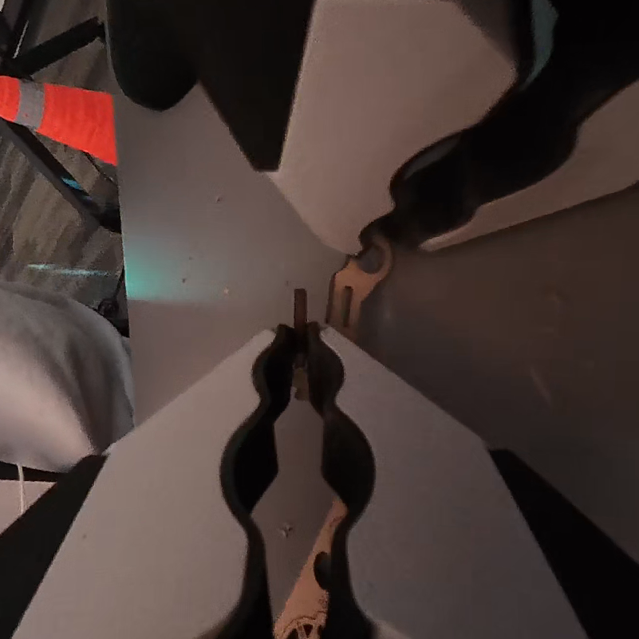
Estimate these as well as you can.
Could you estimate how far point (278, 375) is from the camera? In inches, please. 4.8 in.
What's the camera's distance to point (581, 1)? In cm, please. 8.8 cm.
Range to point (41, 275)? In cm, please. 295.6 cm.
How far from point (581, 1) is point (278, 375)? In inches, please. 2.9 in.
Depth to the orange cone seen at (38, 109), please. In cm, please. 168.6 cm.
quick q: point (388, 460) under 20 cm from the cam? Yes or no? Yes.
